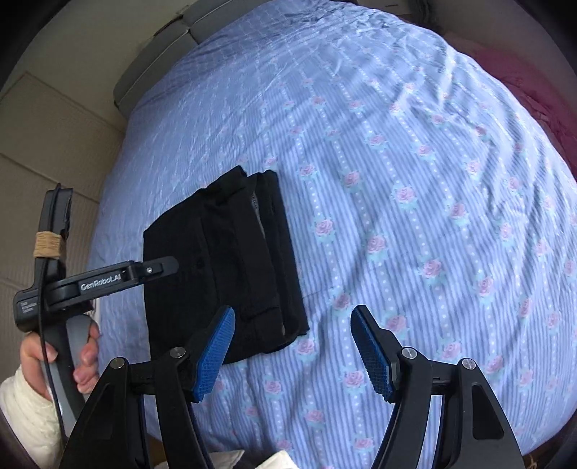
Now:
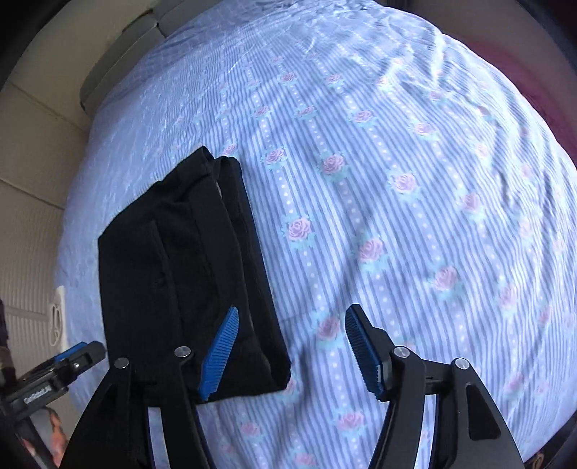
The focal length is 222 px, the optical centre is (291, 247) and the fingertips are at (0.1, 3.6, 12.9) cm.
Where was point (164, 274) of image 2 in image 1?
[204, 260]
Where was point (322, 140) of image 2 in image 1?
[344, 159]
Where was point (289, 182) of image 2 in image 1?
[318, 192]
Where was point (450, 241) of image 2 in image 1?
[437, 240]
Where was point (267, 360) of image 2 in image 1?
[285, 329]
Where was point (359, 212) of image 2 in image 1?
[368, 216]
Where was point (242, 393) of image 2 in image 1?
[269, 350]
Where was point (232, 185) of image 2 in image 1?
[266, 195]
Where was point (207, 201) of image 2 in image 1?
[242, 209]
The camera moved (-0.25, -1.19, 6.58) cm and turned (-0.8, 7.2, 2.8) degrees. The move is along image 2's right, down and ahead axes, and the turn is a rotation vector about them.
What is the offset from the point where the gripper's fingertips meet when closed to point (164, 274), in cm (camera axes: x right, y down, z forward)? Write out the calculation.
Match in image 1: (204, 260)
Lens distortion: too large to triangulate
Estimated depth ~ 21.6 cm
Right of the camera ~ -14.2 cm
Down from the camera ~ 3.0 cm
Offset = (right, down, depth) - fingertips = (-14.2, 3.0, 21.6) - (0.1, 3.6, 12.9) = (-14.3, -0.6, 8.7) cm
Between the fingers? no
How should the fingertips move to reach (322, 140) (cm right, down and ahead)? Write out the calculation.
Match in image 1: (344, 159)
Lens distortion: too large to triangulate
Estimated depth ~ 20.1 cm
Right of the camera ~ 3.1 cm
Down from the camera ~ -10.6 cm
Offset = (right, down, depth) - fingertips = (3.1, -10.6, 20.1) - (0.1, 3.6, 12.9) = (3.0, -14.2, 7.2) cm
Between the fingers? no
